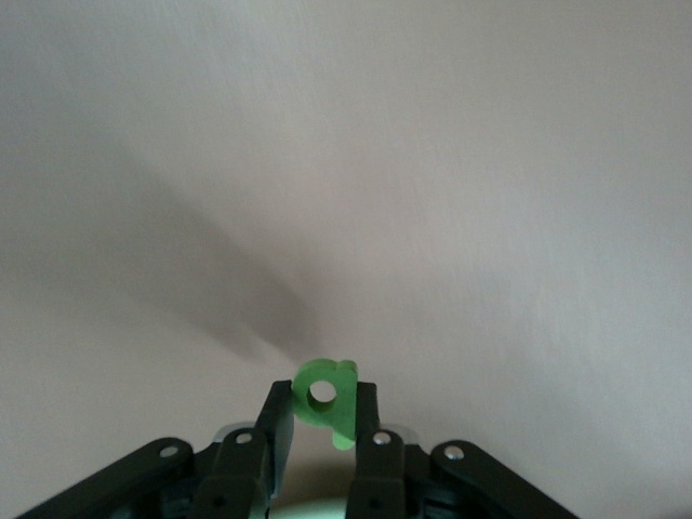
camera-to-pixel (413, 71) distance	6.8 inches
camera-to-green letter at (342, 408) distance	6.0 inches
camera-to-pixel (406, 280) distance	7.6 inches
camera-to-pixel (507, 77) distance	6.9 inches
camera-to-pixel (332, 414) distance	6.0 inches
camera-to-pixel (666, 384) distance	8.2 inches
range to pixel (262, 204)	7.3 inches
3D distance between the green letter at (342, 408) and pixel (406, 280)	2.6 inches
